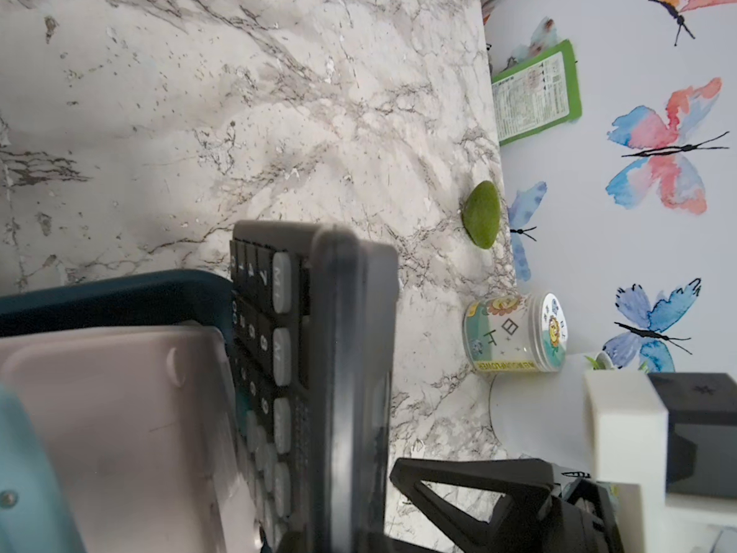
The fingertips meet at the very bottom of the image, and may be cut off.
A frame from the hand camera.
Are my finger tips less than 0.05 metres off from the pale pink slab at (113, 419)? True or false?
false

